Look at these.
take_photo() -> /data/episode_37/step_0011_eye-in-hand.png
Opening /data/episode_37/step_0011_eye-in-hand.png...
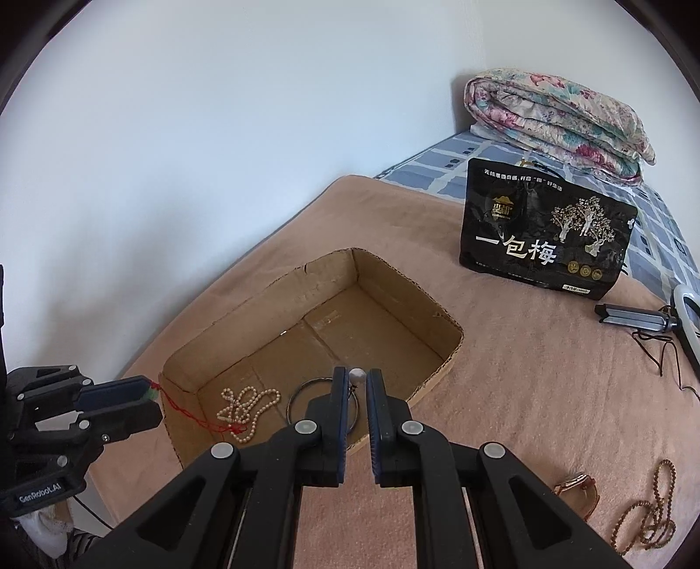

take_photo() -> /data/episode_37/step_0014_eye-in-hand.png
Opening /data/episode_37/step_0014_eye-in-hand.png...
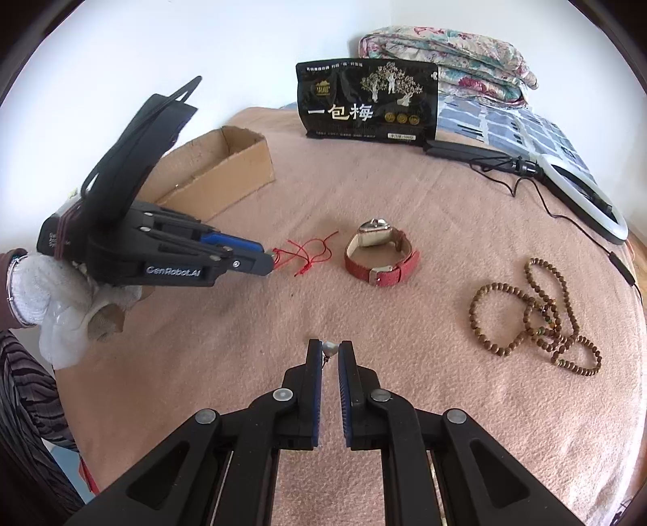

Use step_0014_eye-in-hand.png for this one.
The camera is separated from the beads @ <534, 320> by 0.157 meters.
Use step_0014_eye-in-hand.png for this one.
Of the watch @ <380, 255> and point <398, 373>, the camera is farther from the watch @ <380, 255>.
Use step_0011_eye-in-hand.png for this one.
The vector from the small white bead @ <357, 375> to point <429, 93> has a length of 0.853 meters.
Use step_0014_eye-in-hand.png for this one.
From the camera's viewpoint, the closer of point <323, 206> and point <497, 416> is point <497, 416>.
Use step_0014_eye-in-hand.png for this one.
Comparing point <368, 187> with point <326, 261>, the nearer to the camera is point <326, 261>.
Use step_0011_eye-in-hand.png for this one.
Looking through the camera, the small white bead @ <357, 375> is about 0.146 meters away.
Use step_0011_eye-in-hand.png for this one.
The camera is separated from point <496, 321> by 0.279 meters.
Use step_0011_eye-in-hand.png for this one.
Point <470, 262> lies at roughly 0.338 meters from the camera.
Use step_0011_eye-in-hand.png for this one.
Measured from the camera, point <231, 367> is 0.279 meters away.
